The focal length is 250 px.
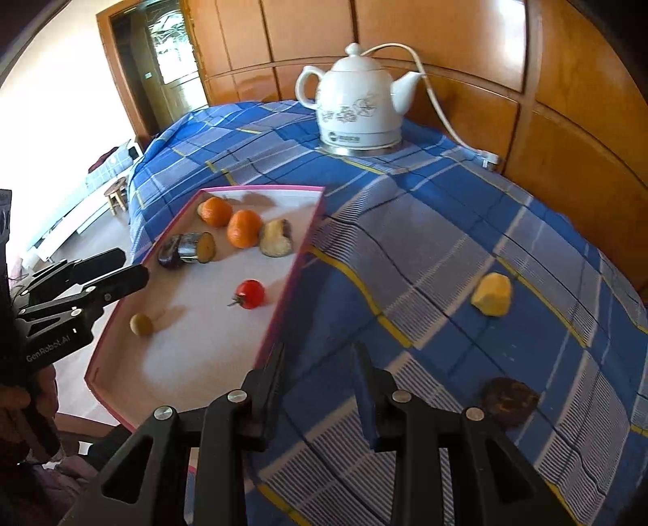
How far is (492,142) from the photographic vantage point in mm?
319

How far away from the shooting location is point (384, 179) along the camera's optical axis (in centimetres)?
30.1

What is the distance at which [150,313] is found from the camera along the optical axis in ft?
0.757

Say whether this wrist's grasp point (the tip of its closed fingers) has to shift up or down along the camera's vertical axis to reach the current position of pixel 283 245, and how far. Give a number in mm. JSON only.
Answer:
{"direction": "up", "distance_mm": 72}

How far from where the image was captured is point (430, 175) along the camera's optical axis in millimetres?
316

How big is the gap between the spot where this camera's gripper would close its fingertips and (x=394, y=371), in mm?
82

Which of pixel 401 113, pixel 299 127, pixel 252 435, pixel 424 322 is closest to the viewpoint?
pixel 252 435

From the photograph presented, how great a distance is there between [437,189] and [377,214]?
117 mm

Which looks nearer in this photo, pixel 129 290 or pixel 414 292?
pixel 129 290

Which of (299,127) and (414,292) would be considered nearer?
(414,292)

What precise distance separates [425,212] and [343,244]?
120mm

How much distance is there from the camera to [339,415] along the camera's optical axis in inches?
6.39

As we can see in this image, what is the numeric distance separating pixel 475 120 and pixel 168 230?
0.538m

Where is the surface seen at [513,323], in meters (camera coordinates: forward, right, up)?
(0.186, 0.190, -0.040)

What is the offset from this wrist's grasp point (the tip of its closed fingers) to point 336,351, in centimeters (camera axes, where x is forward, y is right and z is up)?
(5.2, 1.2, -1.5)

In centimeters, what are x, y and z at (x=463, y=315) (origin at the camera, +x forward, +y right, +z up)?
(19.9, 13.2, -3.0)

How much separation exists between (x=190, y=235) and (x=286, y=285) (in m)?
0.134

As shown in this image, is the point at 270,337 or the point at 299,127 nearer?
the point at 270,337

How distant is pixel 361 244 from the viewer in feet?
0.761

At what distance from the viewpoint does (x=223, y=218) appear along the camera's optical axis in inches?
11.03

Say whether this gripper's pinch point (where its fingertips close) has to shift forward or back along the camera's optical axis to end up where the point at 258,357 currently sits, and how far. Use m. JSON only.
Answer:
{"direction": "forward", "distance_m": 0.036}

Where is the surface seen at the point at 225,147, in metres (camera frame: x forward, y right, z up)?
(0.490, -0.217, 0.314)

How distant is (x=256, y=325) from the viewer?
0.684 ft

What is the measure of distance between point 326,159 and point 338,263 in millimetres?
236

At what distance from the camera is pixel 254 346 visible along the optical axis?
0.647 ft

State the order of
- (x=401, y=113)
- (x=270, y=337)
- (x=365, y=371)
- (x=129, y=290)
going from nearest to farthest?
(x=365, y=371) < (x=129, y=290) < (x=270, y=337) < (x=401, y=113)

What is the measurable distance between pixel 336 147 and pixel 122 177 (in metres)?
2.036
